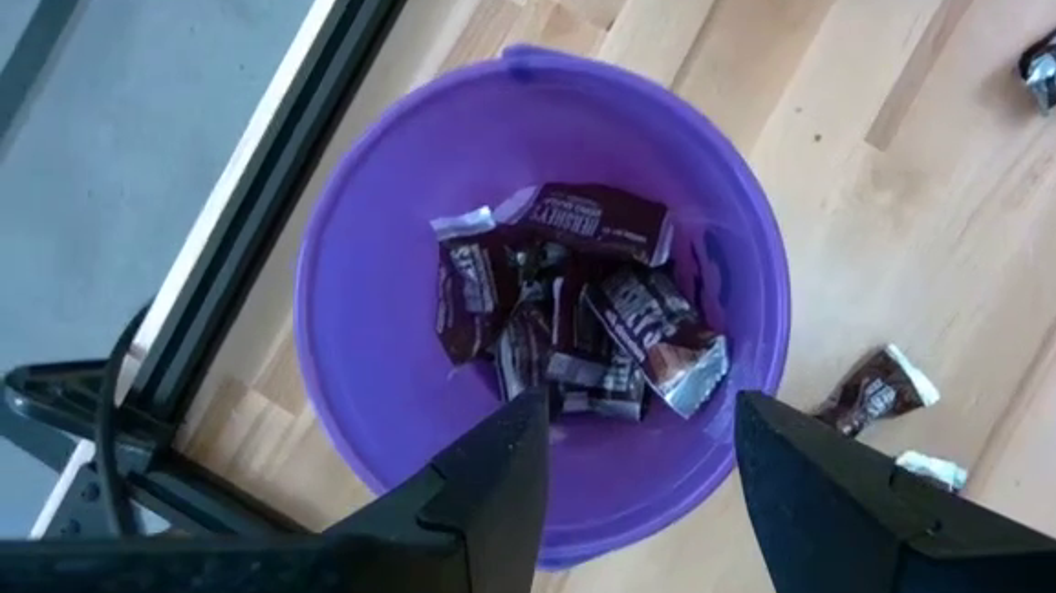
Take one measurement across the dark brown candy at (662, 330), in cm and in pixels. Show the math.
True span ≈ 2.8 cm
Endpoints: (634, 356), (690, 306)
Span in pixels = √((690 - 634)² + (356 - 306)²) = 75 px
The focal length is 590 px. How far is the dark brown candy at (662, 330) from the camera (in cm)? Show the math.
Distance = focal length × true span / span in pixels = 590 × 2.8 / 75 = 22.0 cm
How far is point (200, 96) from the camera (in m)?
1.17
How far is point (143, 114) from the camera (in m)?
1.18
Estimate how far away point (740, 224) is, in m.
0.18
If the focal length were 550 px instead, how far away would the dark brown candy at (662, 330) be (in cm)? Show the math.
Distance = focal length × true span / span in pixels = 550 × 2.8 / 75 = 20.5 cm
